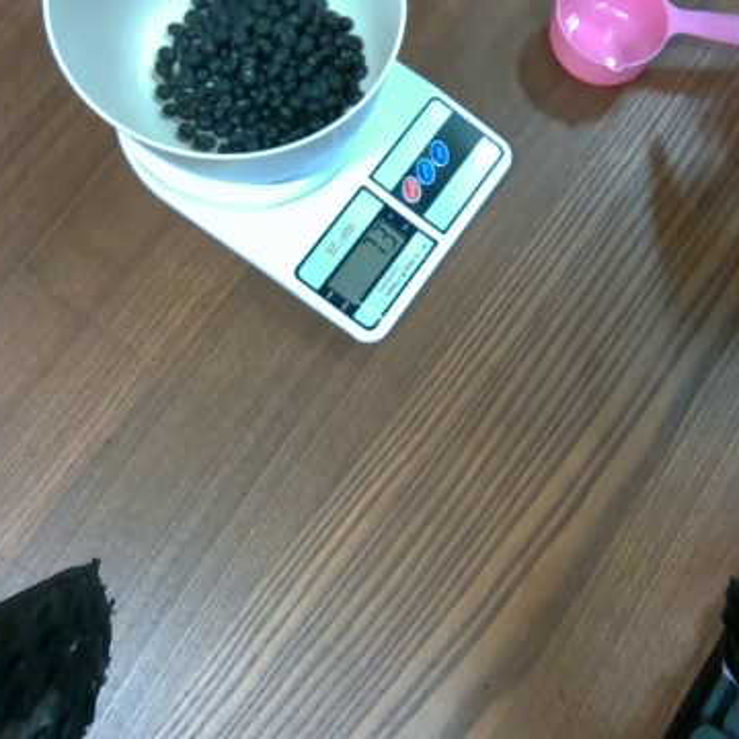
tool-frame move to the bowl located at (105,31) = Left: 16.7 cm / up: 8.0 cm / forward: 30.7 cm.
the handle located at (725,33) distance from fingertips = 44.6 cm.
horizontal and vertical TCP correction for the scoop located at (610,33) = Right: 11.2 cm / up: 8.0 cm.
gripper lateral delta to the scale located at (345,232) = Left: 5.0 cm.
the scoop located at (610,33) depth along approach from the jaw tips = 39.9 cm.
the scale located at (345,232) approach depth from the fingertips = 30.4 cm.
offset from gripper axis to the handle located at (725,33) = Right: 18.4 cm / up: 8.0 cm.
